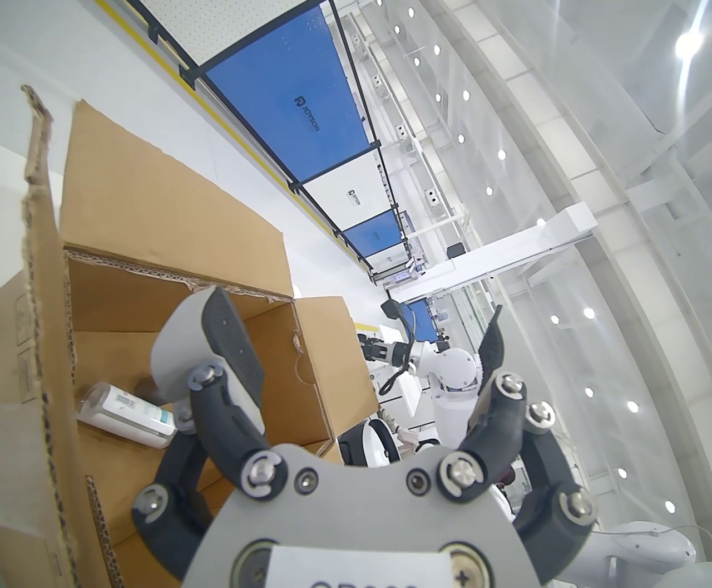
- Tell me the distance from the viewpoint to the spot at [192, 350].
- 83 mm
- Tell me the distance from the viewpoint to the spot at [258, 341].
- 443 mm
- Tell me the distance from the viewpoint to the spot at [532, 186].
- 5397 mm
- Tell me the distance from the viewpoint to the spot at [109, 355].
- 292 mm
